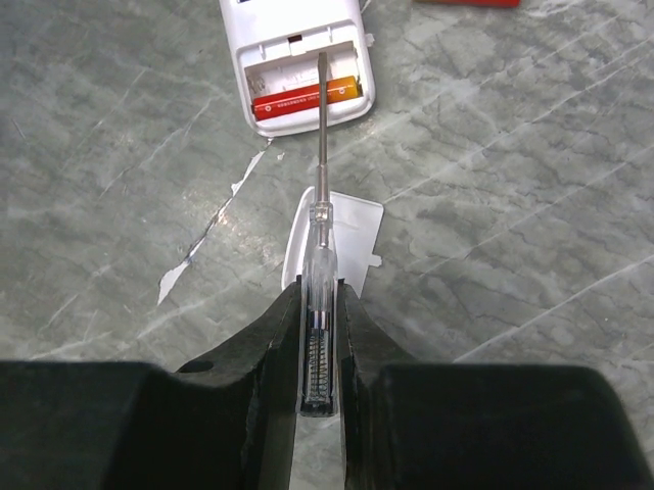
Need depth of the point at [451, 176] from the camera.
17.1 cm
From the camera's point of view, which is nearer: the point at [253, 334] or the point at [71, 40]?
the point at [253, 334]
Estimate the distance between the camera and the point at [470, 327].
17.6 cm
